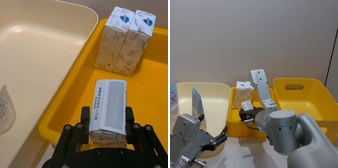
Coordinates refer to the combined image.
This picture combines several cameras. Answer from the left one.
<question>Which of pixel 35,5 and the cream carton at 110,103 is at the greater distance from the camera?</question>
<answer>Pixel 35,5.</answer>
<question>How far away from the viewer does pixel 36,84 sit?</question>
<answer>0.316 m.</answer>
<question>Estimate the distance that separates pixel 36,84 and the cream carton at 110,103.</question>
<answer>0.193 m.</answer>
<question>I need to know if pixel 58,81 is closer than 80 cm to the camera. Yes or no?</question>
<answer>Yes.</answer>
